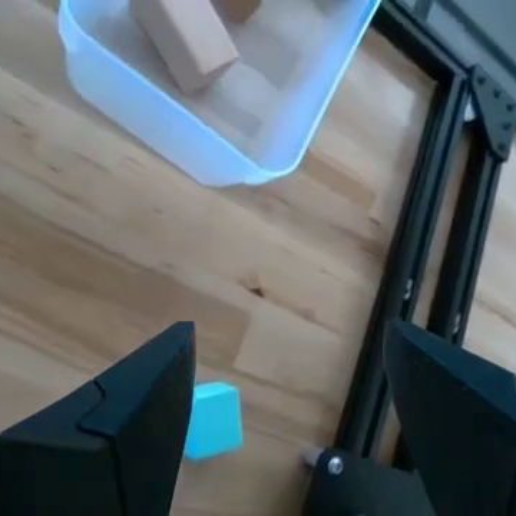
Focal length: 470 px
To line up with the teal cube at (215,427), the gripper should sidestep left.
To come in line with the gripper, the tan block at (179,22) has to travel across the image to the right.
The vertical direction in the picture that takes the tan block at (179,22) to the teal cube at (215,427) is down.
